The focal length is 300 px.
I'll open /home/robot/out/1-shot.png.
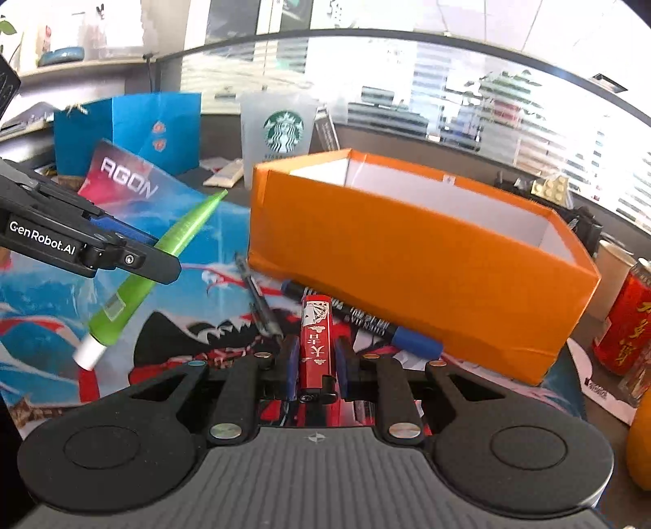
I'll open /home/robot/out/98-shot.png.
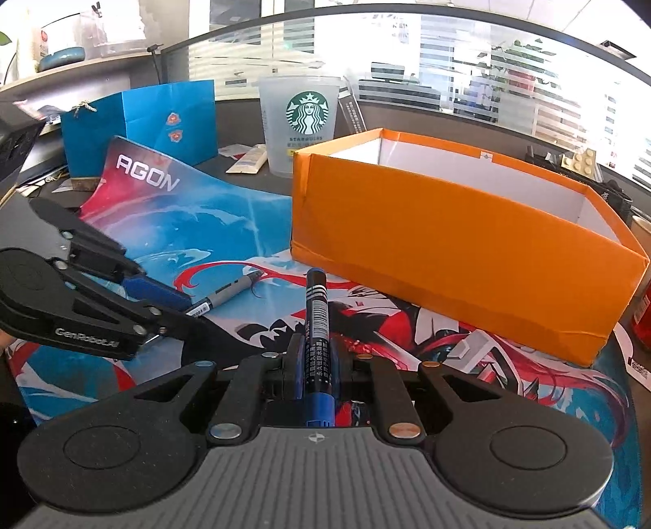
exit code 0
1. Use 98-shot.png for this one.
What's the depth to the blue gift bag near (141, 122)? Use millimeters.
424mm
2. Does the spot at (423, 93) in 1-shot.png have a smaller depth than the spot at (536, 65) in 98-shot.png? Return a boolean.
false
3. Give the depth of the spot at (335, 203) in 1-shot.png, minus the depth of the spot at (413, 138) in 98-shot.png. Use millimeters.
-122mm
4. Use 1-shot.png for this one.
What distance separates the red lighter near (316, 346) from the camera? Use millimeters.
142mm
